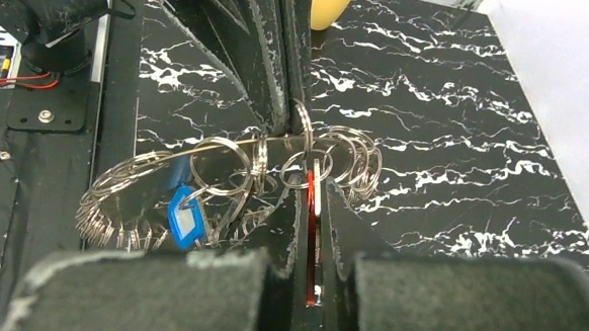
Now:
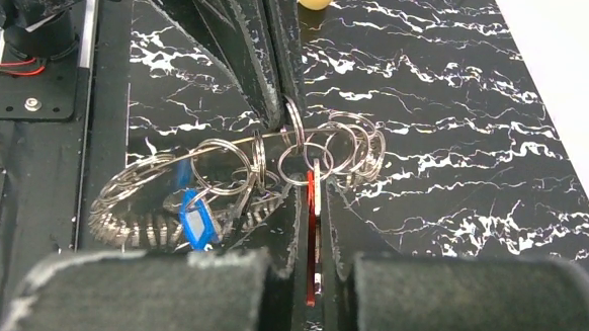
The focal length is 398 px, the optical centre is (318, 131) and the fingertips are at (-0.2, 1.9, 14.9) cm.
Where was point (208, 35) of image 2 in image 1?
[218, 44]
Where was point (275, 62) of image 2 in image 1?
[286, 66]
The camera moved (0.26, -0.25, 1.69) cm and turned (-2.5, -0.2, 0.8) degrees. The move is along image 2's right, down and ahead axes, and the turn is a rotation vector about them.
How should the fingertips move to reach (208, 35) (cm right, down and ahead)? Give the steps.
Match in image 1: (218, 44)
Lens distortion: small
Corrected for the turn = (218, 44) rotated by (2.5, 0.2, -0.8) degrees = (217, 27)
Disparity in x = 217 - 208 = 9 px, too small to triangulate
Estimated depth ≈ 14.9 cm
Right of the camera = (x - centre x) · depth / focal length = (208 - 318) · 14.9 / 398 = -4.1 cm
Down from the camera = (y - centre y) · depth / focal length = (35 - 131) · 14.9 / 398 = -3.6 cm
Offset = (right, down, depth) - fingertips = (-4.1, -3.6, 14.9) - (-0.2, 1.9, 14.9) = (-3.9, -5.5, 0.0) cm
Would the fingertips close on that exact spot? no
